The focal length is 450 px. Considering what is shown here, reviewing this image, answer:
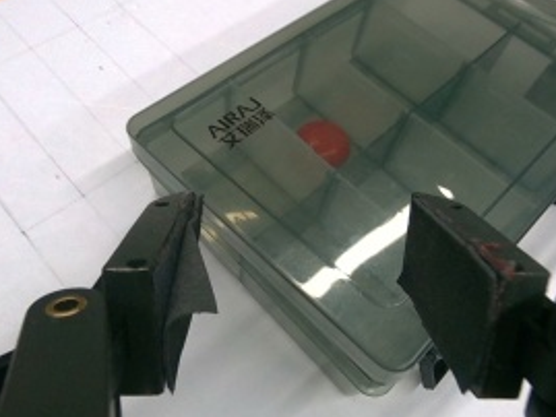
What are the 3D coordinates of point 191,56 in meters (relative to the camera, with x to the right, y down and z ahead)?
(-0.050, -0.088, 0.257)

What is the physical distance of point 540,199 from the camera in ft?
0.591

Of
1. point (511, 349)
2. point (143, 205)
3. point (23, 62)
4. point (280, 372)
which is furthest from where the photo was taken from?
point (23, 62)

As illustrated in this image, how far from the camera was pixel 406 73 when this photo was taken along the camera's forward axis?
0.221 metres

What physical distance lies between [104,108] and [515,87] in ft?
0.664

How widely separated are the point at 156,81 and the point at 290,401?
0.581 ft

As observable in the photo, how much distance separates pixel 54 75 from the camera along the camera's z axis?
0.240 metres

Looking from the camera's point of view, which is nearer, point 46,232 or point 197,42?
point 46,232

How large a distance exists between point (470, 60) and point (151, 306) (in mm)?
202

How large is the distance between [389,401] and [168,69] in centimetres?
20.1

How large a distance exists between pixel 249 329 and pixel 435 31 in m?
0.171

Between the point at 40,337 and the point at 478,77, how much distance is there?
0.708 feet

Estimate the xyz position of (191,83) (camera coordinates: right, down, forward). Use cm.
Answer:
(-3.6, -5.2, 18.6)

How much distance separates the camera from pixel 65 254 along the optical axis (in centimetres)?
19.1

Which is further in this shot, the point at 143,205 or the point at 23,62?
the point at 23,62

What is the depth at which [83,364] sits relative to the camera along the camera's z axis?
5.6 centimetres

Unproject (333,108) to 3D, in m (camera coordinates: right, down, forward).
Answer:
(0.027, -0.049, 0.221)

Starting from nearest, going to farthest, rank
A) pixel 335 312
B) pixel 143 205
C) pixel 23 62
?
pixel 335 312 < pixel 143 205 < pixel 23 62

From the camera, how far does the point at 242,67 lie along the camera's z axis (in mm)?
196

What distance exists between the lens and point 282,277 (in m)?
0.152

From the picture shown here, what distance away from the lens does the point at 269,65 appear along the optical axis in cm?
20.7

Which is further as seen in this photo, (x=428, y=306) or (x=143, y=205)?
(x=143, y=205)

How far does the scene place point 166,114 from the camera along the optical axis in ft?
0.580
